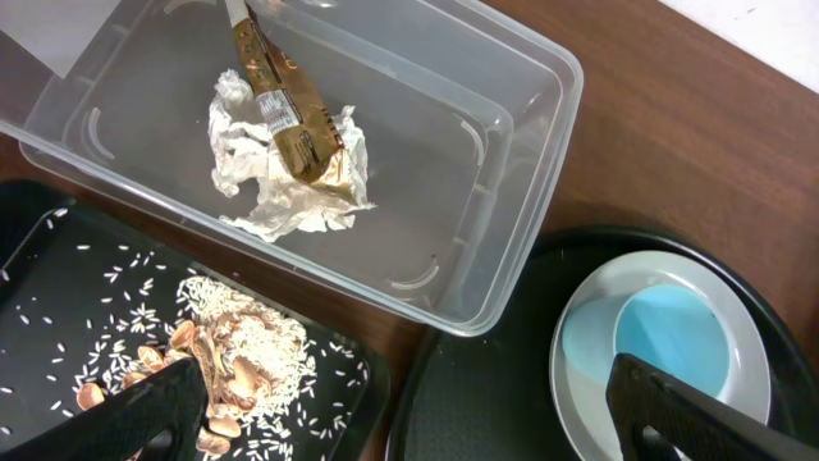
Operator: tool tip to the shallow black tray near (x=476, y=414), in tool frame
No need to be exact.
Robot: 5 cm right, 18 cm down and 15 cm forward
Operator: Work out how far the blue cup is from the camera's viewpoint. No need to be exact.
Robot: 29 cm
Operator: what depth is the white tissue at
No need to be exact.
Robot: 26 cm
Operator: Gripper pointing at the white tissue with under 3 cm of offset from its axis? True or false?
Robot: False
